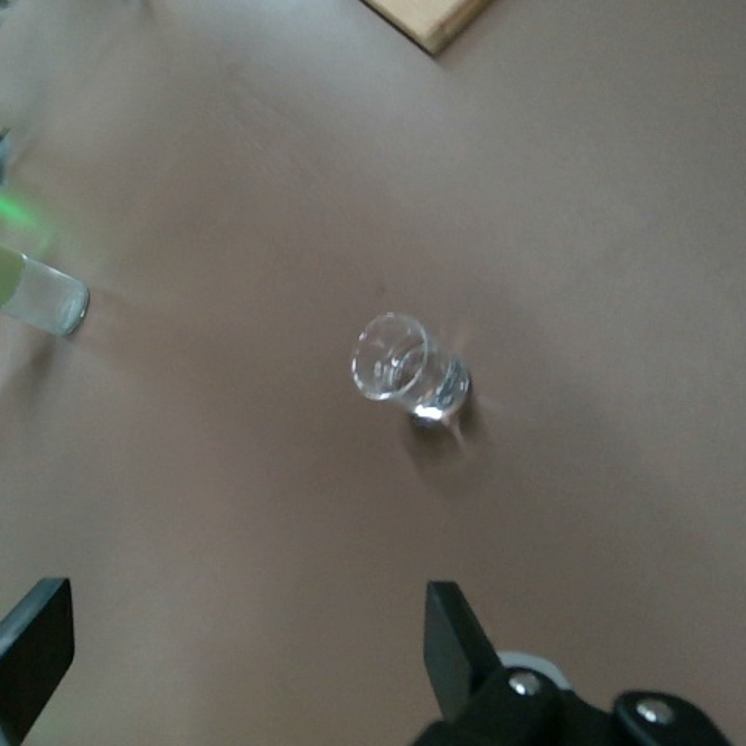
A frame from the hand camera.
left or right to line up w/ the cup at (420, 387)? right
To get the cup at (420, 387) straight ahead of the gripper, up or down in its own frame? up
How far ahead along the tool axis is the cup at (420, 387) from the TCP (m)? 0.195
